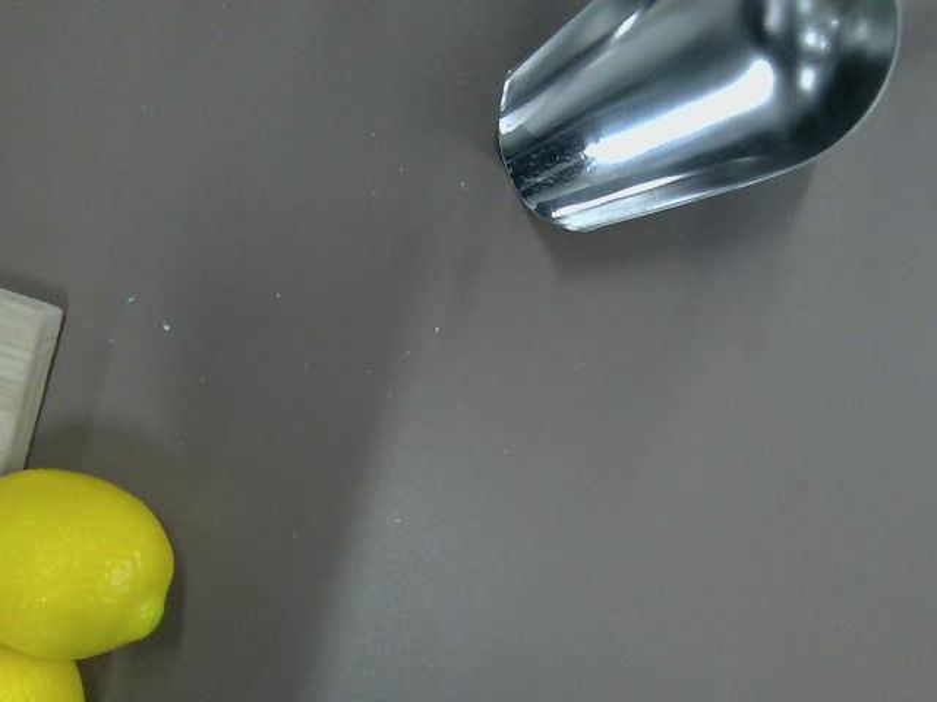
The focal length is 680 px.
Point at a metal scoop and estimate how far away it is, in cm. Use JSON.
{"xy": [688, 101], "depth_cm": 26.8}
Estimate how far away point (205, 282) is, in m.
0.297
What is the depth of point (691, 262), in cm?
29.2
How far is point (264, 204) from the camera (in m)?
0.294
